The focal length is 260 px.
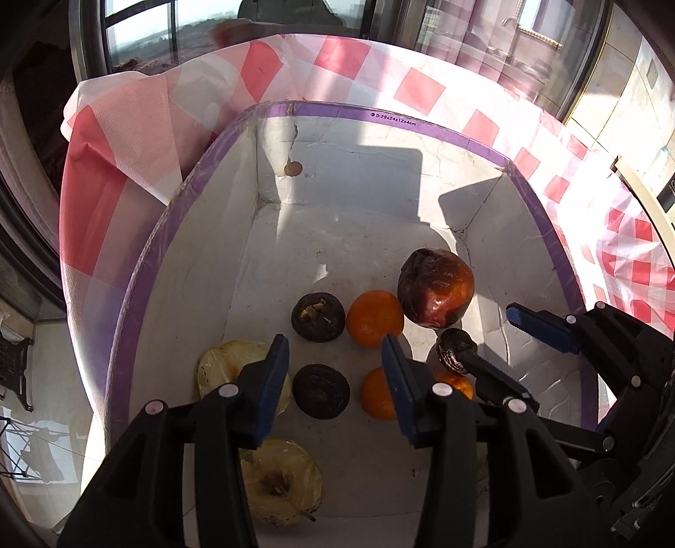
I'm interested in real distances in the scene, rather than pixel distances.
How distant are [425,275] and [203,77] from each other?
8.27 inches

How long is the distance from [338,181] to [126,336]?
0.224m

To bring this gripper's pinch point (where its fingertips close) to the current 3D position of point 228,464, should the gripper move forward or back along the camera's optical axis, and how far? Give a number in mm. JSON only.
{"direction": "back", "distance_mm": 84}

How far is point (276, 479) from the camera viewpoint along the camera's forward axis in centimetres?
12.1

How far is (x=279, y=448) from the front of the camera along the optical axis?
0.431ft

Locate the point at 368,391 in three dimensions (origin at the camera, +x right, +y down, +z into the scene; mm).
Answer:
(21, 77, 163)

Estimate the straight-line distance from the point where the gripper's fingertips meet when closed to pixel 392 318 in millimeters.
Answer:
68

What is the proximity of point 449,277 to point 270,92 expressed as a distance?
0.769 ft

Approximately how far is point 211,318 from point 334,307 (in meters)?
0.094

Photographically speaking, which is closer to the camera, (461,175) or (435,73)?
(461,175)

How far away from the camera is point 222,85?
13.3cm

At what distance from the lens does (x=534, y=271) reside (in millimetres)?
168

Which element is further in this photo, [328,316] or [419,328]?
[419,328]

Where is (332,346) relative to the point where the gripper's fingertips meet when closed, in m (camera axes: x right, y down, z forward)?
(-0.003, 0.020, 0.073)

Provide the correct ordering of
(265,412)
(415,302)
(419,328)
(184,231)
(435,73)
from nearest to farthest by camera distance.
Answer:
(265,412) → (184,231) → (415,302) → (419,328) → (435,73)

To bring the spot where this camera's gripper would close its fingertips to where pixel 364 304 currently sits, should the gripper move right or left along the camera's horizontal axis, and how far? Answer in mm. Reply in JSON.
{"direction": "right", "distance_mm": 20}

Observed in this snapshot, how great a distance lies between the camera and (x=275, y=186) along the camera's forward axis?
9.75 inches

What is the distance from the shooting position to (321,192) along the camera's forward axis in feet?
0.847

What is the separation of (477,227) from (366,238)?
124 millimetres

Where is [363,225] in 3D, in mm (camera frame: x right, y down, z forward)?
(28, -55, 268)

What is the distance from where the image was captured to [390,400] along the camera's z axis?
0.159m

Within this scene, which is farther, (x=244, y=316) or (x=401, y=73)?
(x=401, y=73)

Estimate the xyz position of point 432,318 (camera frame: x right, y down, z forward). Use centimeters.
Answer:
(7.2, 3.0, 18.5)

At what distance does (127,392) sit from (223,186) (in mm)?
141

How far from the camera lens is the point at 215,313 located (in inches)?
7.11

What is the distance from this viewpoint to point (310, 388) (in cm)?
16.3

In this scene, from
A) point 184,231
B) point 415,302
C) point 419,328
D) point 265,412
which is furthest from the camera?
point 419,328
